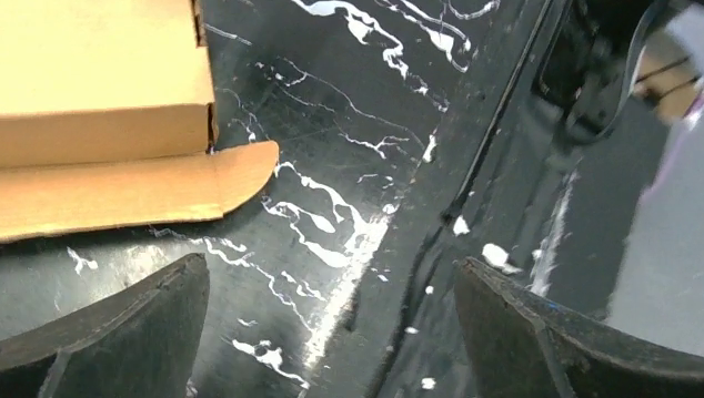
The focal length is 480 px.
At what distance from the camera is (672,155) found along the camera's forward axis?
37.3cm

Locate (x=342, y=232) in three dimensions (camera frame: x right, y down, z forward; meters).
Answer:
(-0.006, 0.019, 0.279)

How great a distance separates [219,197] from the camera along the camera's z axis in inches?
9.60

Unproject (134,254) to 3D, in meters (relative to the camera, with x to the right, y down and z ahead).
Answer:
(-0.112, 0.029, 0.243)

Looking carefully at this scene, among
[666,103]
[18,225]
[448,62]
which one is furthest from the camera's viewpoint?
[666,103]

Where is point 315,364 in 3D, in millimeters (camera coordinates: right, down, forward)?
(-19, 88, 252)

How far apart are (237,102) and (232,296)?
0.114m

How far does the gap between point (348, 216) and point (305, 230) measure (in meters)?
0.027

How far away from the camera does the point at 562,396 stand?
0.080 m

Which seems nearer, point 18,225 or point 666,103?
point 18,225

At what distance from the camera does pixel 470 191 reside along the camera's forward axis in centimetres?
31.8

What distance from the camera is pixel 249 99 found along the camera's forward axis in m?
0.288

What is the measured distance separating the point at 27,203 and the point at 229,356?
12.1 cm

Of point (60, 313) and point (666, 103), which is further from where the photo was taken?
point (666, 103)

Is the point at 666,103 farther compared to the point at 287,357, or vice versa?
the point at 666,103

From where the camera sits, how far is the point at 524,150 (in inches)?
13.33

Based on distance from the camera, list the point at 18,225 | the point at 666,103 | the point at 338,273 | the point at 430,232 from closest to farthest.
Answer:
the point at 18,225
the point at 338,273
the point at 430,232
the point at 666,103

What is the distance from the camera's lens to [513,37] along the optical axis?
1.203ft

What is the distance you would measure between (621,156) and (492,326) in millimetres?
300

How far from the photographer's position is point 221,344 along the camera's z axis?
0.793ft

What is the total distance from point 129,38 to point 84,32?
0.063 feet

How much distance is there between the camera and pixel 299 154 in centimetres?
28.6

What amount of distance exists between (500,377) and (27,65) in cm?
22.4
